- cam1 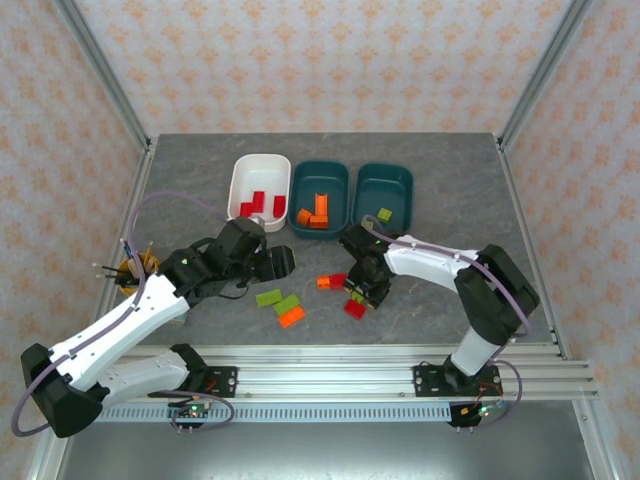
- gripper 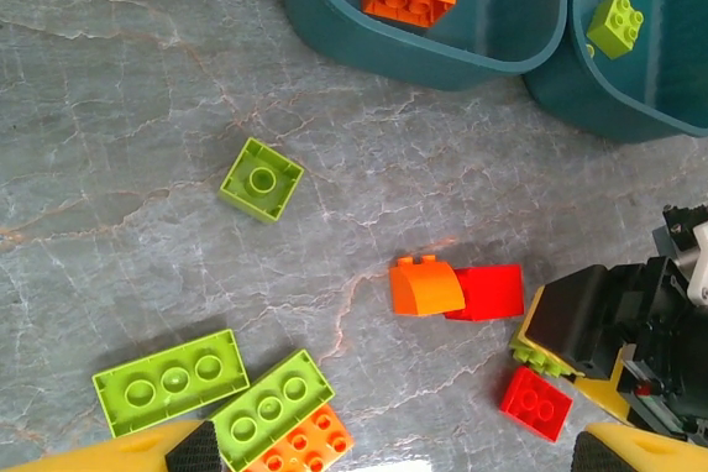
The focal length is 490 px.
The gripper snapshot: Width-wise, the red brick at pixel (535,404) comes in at 0.031 m.
